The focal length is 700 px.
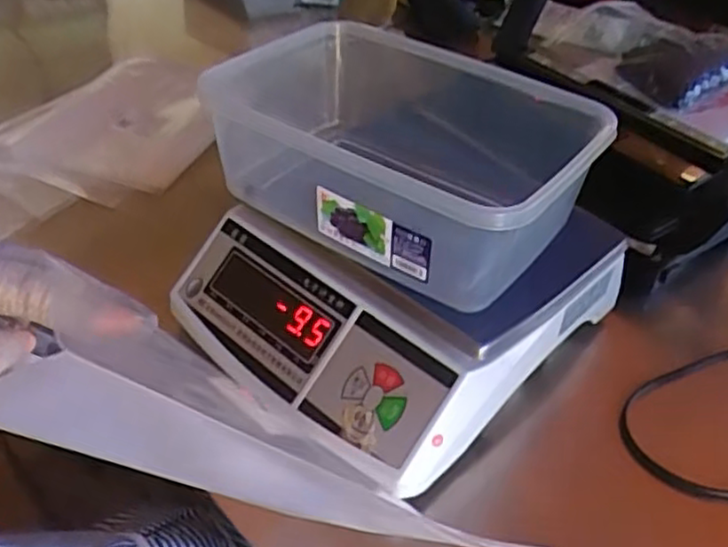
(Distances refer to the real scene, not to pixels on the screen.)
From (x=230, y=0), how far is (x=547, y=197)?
0.99 meters

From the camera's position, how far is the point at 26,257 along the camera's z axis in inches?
12.37

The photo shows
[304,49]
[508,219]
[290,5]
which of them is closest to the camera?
[508,219]

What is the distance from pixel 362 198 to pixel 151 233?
0.36m

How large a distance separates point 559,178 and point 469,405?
16.2 cm

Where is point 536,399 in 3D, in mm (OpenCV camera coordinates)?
(150, 109, 613)

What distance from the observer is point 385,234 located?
471 mm

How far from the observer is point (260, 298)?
0.55m

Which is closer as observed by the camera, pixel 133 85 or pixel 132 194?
pixel 132 194

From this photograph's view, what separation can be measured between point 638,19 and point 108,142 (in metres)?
0.85

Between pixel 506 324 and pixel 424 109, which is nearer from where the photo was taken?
pixel 506 324

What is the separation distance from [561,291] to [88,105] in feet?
2.06

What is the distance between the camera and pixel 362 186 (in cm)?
45.9

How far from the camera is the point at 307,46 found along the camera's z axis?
59.3 cm

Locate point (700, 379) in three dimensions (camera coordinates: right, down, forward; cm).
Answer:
(28.3, 8.9, 59.1)

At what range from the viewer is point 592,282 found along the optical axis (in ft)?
1.80

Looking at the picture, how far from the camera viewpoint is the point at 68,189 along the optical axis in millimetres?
726

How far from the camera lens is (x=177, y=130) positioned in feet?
2.79

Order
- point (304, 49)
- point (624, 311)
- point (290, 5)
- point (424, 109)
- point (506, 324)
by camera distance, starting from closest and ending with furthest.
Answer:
point (506, 324), point (304, 49), point (624, 311), point (424, 109), point (290, 5)

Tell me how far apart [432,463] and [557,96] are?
0.946ft

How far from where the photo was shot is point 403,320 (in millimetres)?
502

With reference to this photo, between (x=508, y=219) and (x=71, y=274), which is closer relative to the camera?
(x=71, y=274)

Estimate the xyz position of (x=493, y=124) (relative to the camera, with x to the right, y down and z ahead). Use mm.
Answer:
(123, -142, 671)
